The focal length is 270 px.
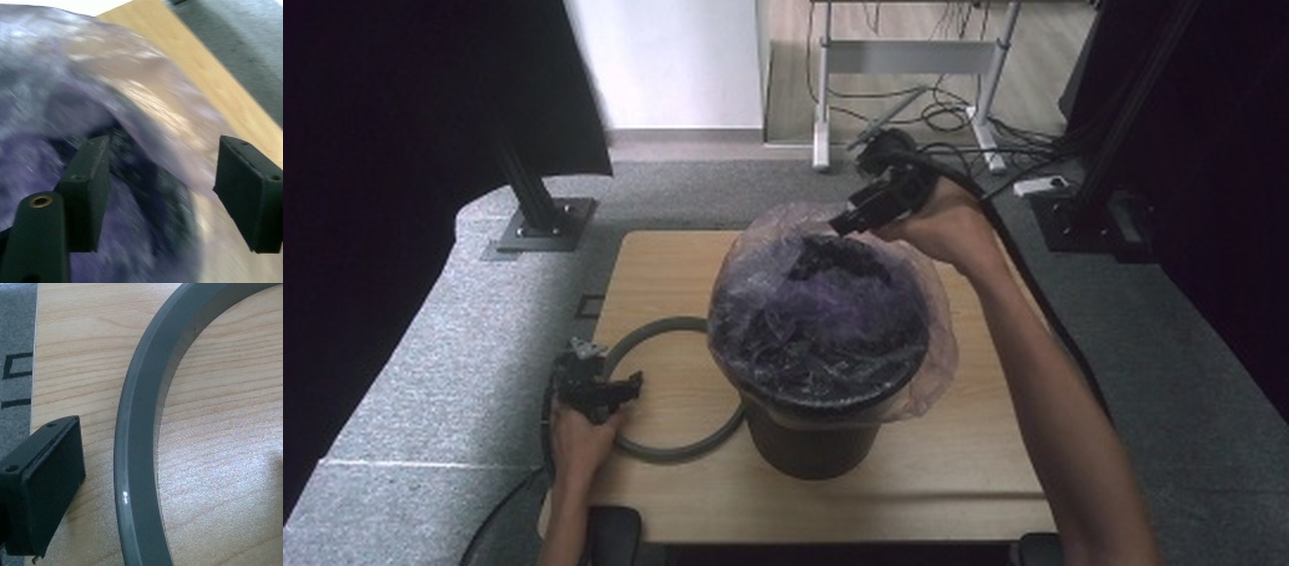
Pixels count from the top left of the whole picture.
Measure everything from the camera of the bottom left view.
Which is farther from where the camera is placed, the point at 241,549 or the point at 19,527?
the point at 241,549

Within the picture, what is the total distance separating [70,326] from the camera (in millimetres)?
143

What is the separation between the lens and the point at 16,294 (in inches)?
43.97

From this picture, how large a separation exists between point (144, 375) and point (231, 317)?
0.227 ft

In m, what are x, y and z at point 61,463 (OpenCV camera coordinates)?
(-0.023, 0.011, 0.080)

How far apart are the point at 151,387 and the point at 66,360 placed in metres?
0.052

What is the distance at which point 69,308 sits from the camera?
5.88 inches

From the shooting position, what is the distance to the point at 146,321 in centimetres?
14.1

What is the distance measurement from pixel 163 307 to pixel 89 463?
2.89 inches

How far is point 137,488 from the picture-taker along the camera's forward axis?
0.086 metres

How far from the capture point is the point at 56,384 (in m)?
0.127

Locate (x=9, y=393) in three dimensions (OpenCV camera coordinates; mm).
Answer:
(-414, -99, 894)

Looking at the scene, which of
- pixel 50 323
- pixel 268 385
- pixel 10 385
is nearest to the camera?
pixel 268 385

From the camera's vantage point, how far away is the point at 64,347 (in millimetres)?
137

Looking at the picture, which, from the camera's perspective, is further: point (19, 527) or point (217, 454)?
point (217, 454)

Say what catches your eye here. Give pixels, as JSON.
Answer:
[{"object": "grey plastic ring", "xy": [136, 460]}]

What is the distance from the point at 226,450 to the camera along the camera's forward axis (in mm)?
106
